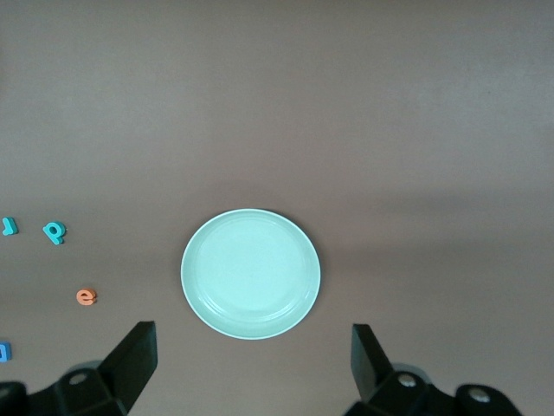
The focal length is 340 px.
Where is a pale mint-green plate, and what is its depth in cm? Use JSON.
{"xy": [251, 275], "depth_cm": 49.6}
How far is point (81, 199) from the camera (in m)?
0.483
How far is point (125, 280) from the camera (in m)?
0.507
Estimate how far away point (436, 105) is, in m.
0.445
